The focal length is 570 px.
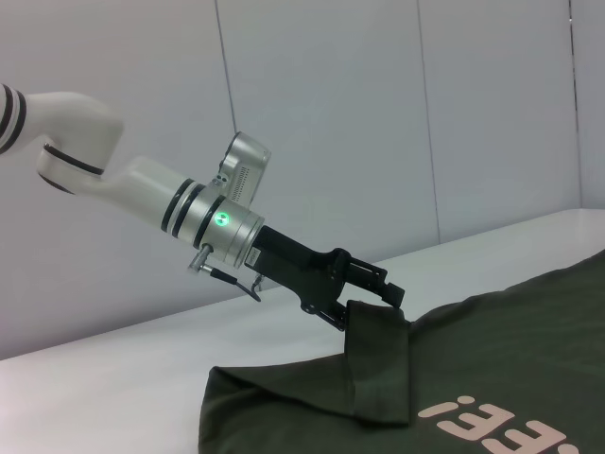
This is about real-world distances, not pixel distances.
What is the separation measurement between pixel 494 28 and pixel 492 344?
2.609 feet

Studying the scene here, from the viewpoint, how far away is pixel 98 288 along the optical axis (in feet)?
2.78

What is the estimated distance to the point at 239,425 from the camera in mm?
466

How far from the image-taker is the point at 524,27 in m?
1.18

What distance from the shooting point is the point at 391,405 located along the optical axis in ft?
1.55

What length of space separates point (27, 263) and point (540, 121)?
1.01 metres

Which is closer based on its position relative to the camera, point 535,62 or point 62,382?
point 62,382

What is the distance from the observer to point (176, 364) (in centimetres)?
65.7

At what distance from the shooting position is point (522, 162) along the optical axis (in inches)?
47.44

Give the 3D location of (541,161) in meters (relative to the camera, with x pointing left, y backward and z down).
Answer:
(-0.496, -1.229, -0.144)

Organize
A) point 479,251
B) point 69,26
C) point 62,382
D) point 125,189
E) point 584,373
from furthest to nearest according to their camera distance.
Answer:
point 479,251, point 69,26, point 62,382, point 125,189, point 584,373

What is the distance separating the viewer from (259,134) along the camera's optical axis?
94.1cm

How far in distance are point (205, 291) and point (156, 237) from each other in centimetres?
11.7

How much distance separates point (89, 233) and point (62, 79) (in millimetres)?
218

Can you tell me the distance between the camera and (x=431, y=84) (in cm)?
108.9

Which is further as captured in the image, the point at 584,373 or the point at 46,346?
the point at 46,346

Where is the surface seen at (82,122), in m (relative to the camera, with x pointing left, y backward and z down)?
(0.212, -0.545, -0.101)

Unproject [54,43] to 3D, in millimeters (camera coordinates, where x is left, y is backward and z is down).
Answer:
(350, -800, -256)

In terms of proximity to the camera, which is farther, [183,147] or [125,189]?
[183,147]

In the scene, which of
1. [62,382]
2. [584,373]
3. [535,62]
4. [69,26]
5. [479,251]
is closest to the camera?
[584,373]

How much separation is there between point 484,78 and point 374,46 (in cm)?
26.1

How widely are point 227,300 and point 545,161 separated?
2.494ft

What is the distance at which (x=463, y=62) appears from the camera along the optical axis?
112.0 centimetres
